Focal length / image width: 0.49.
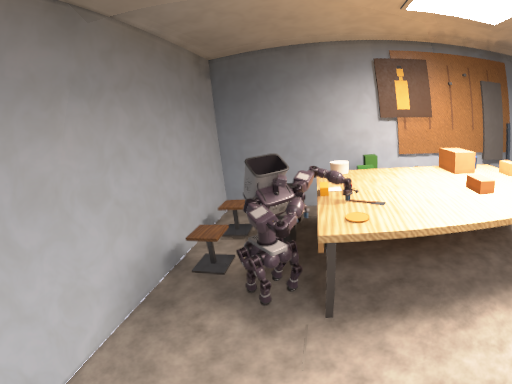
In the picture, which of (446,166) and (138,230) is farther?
(446,166)

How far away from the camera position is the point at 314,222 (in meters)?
4.084

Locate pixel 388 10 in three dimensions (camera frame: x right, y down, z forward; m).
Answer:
(1.795, -2.458, 2.411)

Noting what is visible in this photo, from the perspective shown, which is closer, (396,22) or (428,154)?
(396,22)

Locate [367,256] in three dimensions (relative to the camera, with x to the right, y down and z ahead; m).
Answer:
(1.382, 0.800, 2.813)

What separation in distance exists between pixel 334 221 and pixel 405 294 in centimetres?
116.3

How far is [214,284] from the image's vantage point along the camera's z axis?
269.9 cm

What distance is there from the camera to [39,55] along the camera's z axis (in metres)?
1.236

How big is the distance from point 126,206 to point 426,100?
5.122 metres

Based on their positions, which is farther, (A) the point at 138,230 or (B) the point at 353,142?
(B) the point at 353,142

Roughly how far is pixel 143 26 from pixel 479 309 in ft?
15.648

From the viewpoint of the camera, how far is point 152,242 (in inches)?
109.06

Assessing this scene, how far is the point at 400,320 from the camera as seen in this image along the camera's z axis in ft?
5.597

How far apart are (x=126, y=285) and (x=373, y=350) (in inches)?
93.87

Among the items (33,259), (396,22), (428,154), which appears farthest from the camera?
(428,154)

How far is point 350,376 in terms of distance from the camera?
1319mm

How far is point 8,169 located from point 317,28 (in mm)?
4221

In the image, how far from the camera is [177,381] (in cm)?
142.1

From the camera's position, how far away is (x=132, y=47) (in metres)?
2.371

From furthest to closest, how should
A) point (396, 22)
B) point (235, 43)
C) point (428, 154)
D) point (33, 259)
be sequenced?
point (428, 154)
point (235, 43)
point (396, 22)
point (33, 259)

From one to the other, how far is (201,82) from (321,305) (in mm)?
4084

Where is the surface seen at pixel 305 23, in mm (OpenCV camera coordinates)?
(735, -2503, 3073)

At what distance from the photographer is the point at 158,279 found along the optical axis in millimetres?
2795
